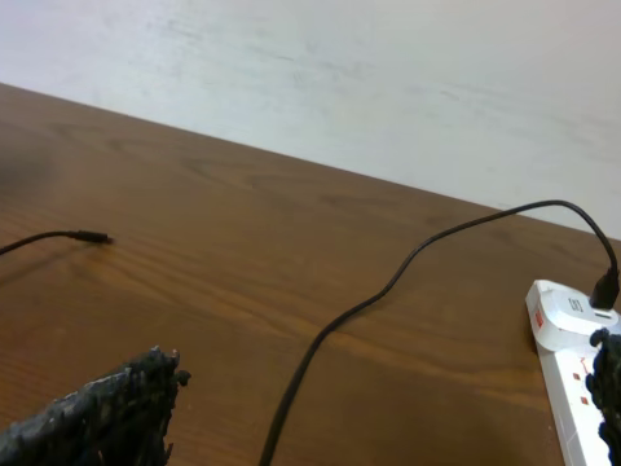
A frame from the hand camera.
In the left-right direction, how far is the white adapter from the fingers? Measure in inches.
Right by 6 inches
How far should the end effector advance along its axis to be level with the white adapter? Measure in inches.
~8 inches
